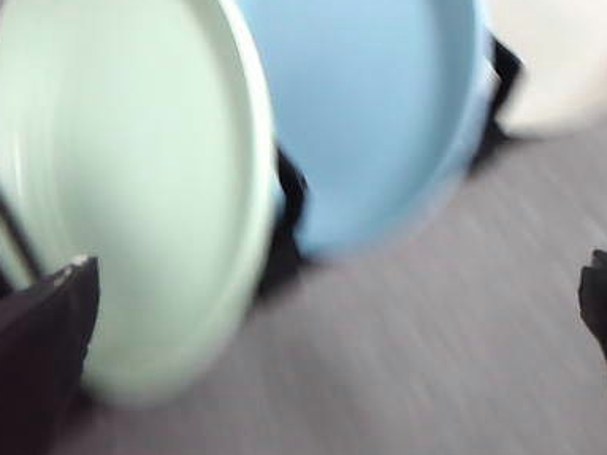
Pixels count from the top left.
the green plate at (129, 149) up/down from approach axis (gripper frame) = down: 62 millimeters
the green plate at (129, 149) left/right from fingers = left: 107 millimeters
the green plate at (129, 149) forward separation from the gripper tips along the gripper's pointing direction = 218 millimeters
